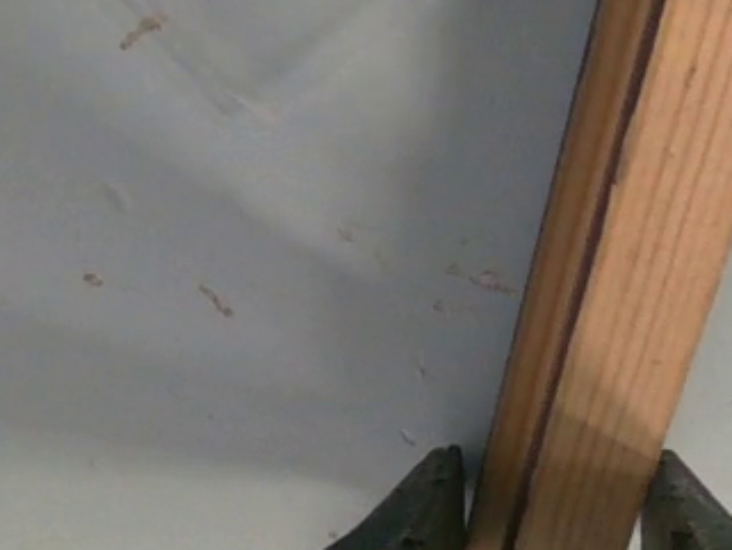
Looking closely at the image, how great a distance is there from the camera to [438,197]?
0.135 meters

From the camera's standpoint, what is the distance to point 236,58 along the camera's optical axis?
0.134m

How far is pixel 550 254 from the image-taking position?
4.76 inches

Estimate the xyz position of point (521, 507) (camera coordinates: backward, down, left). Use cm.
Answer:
(-12.6, 3.0, -2.0)

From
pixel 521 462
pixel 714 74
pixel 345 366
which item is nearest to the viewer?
pixel 714 74

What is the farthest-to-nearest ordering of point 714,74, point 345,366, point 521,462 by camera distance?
point 345,366 > point 521,462 > point 714,74

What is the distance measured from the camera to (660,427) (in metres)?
0.119

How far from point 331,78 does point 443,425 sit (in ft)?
0.174

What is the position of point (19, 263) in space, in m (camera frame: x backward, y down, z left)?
(-0.151, -0.001, 0.048)

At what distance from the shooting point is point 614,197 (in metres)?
0.109

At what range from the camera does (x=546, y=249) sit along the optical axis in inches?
4.85

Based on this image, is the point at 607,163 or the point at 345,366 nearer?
the point at 607,163

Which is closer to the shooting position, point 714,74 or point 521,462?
point 714,74

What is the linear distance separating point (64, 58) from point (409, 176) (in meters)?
0.046

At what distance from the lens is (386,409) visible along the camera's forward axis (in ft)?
0.489

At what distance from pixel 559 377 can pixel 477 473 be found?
3.7cm

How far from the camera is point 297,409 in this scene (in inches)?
5.98

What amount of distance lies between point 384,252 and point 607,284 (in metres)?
0.037

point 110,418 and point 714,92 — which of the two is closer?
point 714,92

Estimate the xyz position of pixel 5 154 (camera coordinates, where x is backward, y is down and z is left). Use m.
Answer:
(-0.145, -0.016, 0.047)

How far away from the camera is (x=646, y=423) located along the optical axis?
0.391 ft

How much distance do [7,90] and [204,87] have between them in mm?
26
